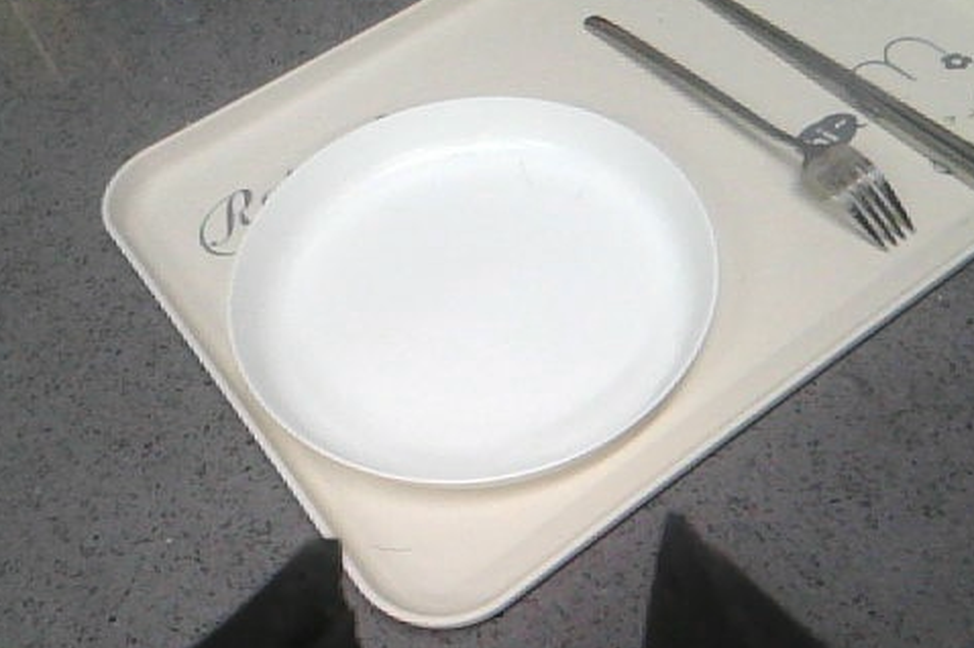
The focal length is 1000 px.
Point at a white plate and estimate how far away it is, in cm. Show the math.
Position in the image: (475, 288)
Opposite edges: (233, 291), (716, 291)
Size in the image = 716 - 233 = 483 px
Real size ≈ 18.2 cm
Depth = focal length * real size / size in the image = 1000 * 18.2 / 483 = 37.7 cm
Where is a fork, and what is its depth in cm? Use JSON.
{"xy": [838, 176], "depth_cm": 38.4}
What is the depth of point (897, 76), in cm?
43.2
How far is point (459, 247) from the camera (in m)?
0.40
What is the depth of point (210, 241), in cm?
42.0
